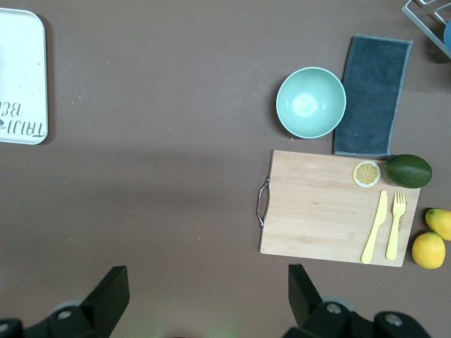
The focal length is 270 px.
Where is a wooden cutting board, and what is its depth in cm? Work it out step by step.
Pixel: (320, 215)
Endpoints: (268, 201), (413, 216)
Size in the image = sqrt((413 - 268)^2 + (216 - 201)^2) = 146 px
Real size: about 32.3 cm
Distance from the camera = focal length * real size / size in the image = 270 * 32.3 / 146 = 59.7 cm
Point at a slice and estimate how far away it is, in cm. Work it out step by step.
Pixel: (367, 172)
Endpoints: (353, 173), (380, 173)
Size in the image = 380 - 353 = 27 px
Real size: about 5.7 cm
Distance from the camera = focal length * real size / size in the image = 270 * 5.7 / 27 = 57.0 cm
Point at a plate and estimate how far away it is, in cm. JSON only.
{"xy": [24, 114], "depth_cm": 57.8}
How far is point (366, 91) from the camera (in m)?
0.559
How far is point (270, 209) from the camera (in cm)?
60.1
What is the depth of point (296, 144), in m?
0.585
